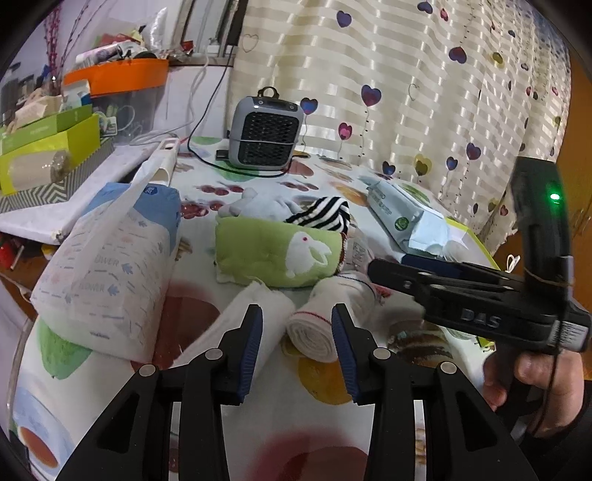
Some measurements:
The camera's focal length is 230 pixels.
Where along the depth axis is the green rabbit towel @ <278, 255>, counting from the camera in metres? No need to be exact. Reply in plain English. Close to 0.19 metres.
Which one is more in the foreground, the white rolled cloth @ <326, 318> or the surface at <226, 185>? Reply in plain English. the white rolled cloth @ <326, 318>
depth from camera for the surface at <340, 428>
(in metres) No need to be exact. Reply in plain English. Approximately 0.12 metres.
How far does the camera sit from the surface at <346, 362> in metres? No need to be exact. Reply in plain English. 0.08 metres from the camera.
Looking at this photo, what's the depth of the surface at <188, 135> in metres? No need to be exact. Reply in plain English. 0.54 metres or so.
Which is nearer to us in this shot, the surface at <130, 129> or the surface at <416, 124>? Reply in plain English. The surface at <130, 129> is nearer.
